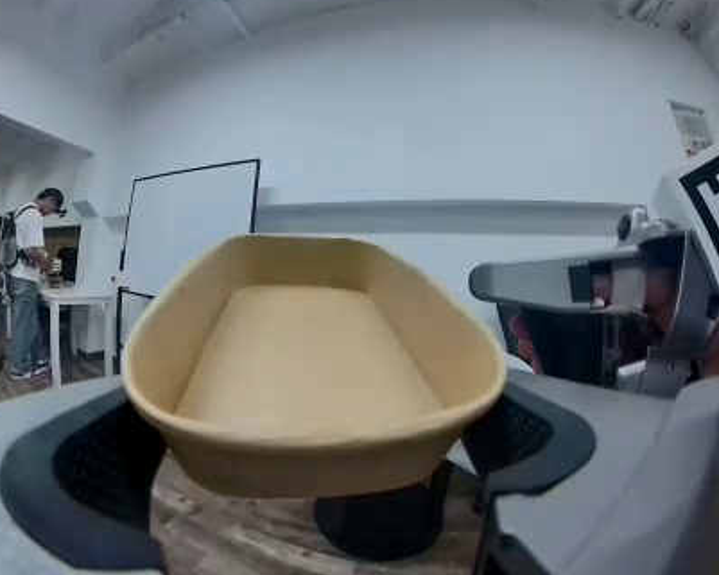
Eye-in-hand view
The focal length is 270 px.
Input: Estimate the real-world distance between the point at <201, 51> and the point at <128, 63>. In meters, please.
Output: ~0.918 meters
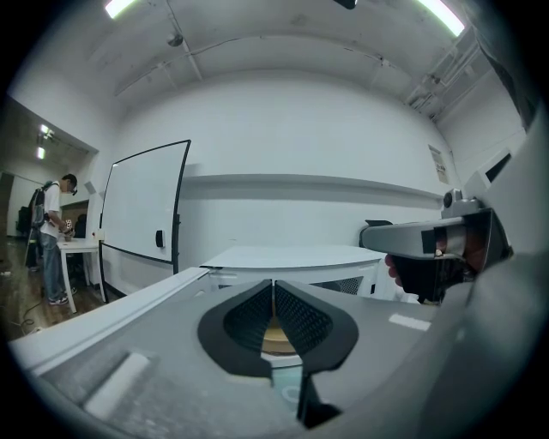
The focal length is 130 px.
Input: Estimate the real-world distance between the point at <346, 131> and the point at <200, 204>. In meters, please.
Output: ~1.508 meters
